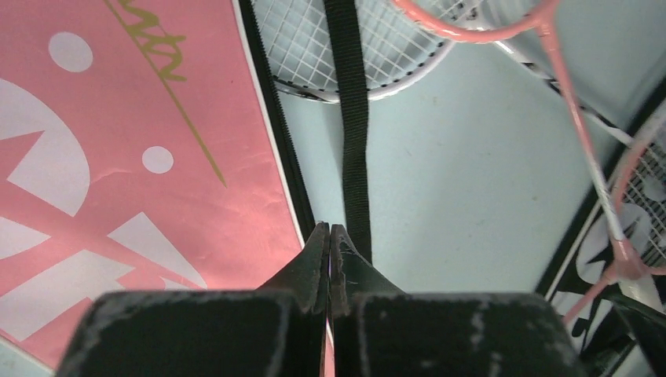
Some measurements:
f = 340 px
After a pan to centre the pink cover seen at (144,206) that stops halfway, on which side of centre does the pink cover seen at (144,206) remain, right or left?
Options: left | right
left
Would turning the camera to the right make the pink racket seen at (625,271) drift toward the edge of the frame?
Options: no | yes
no
